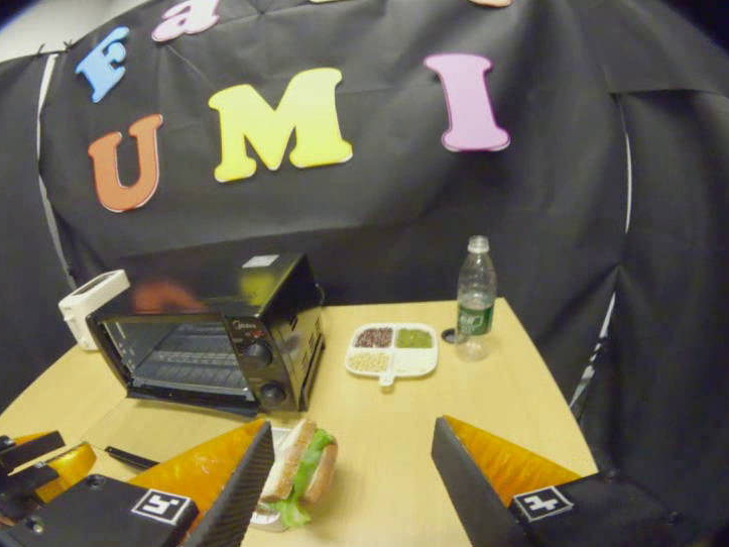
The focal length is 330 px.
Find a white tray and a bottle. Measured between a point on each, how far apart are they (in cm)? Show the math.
White tray: at (401, 362), depth ~ 52.1 cm
Bottle: at (478, 279), depth ~ 46.7 cm
Gap across the image ~ 18.9 cm
Depth gap = 52.1 - 46.7 = 5.4 cm
Straight-line distance = sqrt(gap across the image**2 + depth gap**2) = sqrt(18.9**2 + 5.4**2) = 19.7 cm
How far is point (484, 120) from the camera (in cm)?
59.2
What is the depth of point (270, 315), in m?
0.384
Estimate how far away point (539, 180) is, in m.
0.632
